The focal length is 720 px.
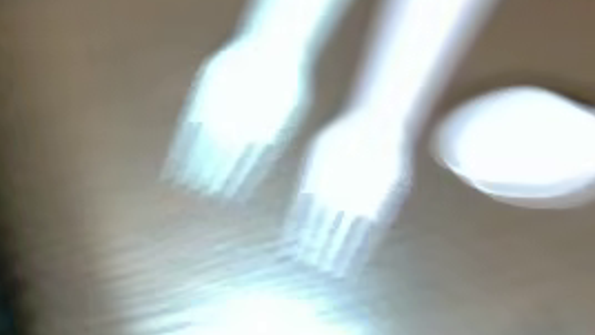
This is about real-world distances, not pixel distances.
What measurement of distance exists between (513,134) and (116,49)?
14.8 centimetres

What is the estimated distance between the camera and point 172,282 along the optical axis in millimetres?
283

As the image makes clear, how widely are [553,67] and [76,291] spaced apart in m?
0.20

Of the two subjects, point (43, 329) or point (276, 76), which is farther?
point (43, 329)

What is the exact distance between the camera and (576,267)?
270 mm

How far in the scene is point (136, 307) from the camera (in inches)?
11.27

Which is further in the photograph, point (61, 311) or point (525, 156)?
point (61, 311)

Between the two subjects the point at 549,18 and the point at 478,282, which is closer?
the point at 549,18

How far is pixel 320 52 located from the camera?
25.8 cm

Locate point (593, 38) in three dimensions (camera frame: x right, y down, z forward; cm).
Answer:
(10.4, -4.5, 25.0)

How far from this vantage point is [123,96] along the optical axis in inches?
10.51

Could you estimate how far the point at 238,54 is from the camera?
260 millimetres

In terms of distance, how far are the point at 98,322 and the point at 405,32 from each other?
0.16 m

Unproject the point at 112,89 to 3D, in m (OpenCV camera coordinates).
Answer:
(-0.069, -0.029, 0.267)

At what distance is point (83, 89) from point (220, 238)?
3.00 inches

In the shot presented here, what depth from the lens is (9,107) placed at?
271 mm

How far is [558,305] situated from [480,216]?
46 mm

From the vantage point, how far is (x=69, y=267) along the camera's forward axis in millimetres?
284

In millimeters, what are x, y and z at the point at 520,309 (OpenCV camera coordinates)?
(84, 53, 275)

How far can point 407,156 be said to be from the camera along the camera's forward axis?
265 millimetres

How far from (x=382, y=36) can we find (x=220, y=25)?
58mm
